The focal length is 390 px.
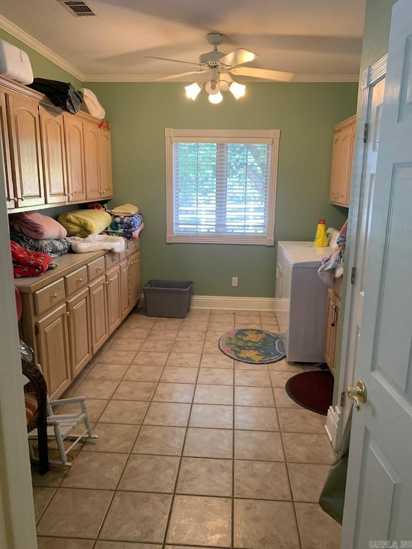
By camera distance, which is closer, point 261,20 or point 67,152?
point 261,20

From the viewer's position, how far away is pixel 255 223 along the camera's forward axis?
187 inches

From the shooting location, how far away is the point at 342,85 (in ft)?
14.0

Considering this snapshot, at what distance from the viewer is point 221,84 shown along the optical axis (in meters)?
3.29

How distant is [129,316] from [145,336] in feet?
2.14

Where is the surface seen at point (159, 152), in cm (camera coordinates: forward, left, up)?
(461, 54, 145)

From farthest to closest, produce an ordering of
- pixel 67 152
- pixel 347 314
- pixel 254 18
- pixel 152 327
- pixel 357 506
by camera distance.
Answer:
pixel 152 327
pixel 67 152
pixel 254 18
pixel 347 314
pixel 357 506

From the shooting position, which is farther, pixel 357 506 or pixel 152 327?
pixel 152 327

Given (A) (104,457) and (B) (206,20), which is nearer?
(A) (104,457)

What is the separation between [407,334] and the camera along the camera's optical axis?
97 cm

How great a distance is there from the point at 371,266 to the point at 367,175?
1.01 meters

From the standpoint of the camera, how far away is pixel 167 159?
4621mm

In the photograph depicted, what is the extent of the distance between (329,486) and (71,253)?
2.55 meters

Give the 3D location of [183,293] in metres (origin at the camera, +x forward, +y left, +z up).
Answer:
(4.53, 0.26, -0.22)

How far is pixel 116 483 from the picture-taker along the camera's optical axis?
2082 mm

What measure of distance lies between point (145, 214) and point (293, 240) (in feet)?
5.97

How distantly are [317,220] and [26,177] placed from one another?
3187mm

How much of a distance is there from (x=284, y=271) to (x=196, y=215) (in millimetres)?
1410

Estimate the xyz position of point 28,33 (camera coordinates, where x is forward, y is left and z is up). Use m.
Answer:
(3.11, 1.42, 1.93)

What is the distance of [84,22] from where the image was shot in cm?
289

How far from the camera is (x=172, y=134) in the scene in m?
4.54

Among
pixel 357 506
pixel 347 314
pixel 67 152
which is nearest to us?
pixel 357 506

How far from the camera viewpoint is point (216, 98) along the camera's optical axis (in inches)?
128
